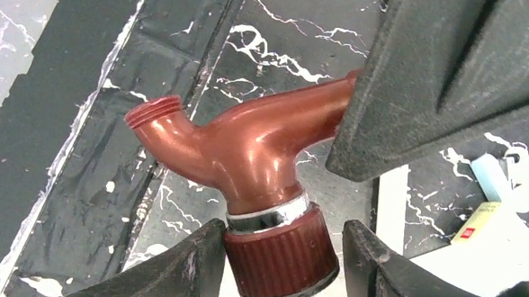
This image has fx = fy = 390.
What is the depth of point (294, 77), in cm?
35.7
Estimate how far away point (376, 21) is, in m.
0.38
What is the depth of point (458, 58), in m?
0.10
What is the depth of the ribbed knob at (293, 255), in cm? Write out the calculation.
Physical size: about 3.5 cm
Edge pixels: (234, 276), (331, 243)
Size in the image = sqrt((331 - 234)^2 + (276 - 243)^2) = 102 px
Distance from the camera = focal length * physical size / size in the image = 390 * 3.5 / 102 = 13.4 cm
